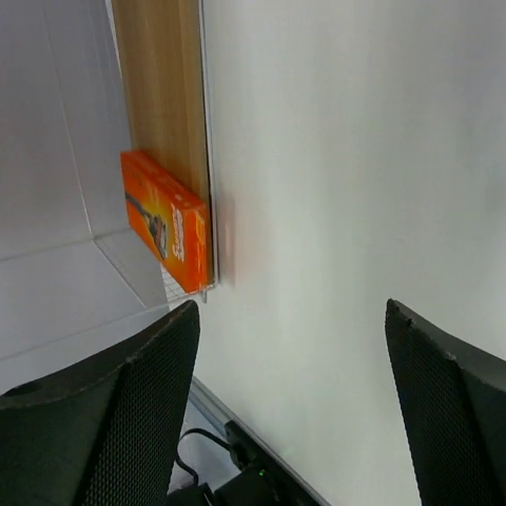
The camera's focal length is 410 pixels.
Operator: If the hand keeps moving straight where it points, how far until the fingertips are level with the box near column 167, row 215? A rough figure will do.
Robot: 9 inches
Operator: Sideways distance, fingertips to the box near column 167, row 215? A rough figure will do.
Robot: Left by 5 inches
